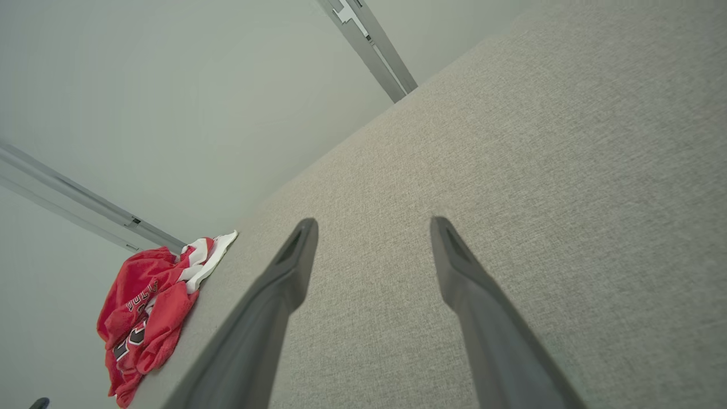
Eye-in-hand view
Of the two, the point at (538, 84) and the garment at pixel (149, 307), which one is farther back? garment at pixel (149, 307)
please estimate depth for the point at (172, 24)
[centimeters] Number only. 61.5
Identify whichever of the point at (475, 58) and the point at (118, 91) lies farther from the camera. point at (118, 91)
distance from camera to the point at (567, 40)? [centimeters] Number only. 26.0
